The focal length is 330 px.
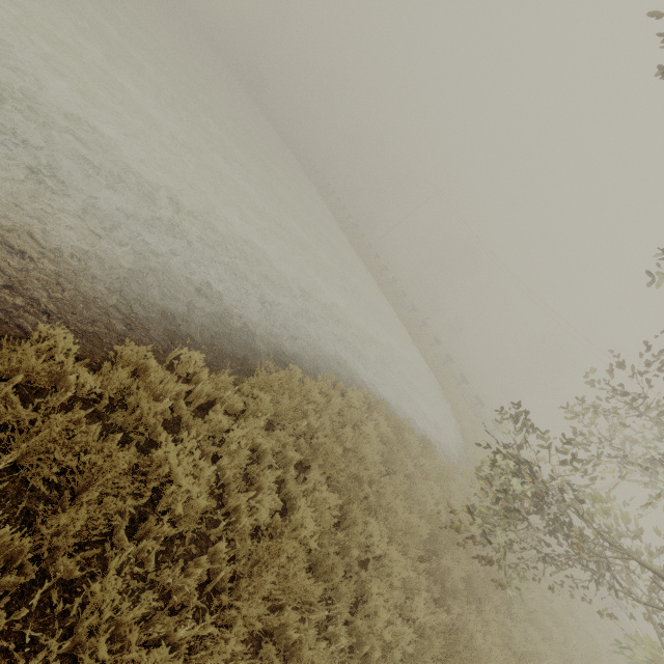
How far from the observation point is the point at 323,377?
9.12 m

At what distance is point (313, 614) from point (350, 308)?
13893 millimetres

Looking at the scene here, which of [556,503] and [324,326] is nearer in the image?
[556,503]

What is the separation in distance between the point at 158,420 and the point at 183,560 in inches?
61.9

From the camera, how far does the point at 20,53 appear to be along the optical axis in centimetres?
809

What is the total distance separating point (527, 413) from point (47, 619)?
7.93 m

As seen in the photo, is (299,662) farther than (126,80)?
No

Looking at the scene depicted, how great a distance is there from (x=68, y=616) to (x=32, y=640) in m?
0.24

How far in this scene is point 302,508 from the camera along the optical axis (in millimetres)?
4562

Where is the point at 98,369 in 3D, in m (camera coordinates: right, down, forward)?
(-2.95, 0.48, 4.18)

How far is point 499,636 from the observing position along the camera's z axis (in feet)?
21.3

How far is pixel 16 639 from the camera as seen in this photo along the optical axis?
2.41 metres

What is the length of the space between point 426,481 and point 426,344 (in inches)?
753

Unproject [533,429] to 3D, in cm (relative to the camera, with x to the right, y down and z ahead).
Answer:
(416, 200, 684)

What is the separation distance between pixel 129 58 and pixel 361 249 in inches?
824

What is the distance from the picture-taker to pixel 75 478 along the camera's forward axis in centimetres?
327

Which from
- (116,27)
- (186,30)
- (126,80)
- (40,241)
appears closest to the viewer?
(40,241)

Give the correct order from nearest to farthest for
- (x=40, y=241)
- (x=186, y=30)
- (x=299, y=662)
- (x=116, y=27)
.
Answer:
(x=299, y=662), (x=40, y=241), (x=116, y=27), (x=186, y=30)

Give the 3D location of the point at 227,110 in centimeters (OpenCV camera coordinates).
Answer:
(-880, -1869, 2802)

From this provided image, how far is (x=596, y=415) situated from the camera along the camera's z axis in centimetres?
812

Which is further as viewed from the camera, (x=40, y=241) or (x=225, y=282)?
(x=225, y=282)

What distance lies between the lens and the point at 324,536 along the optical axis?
4938 millimetres
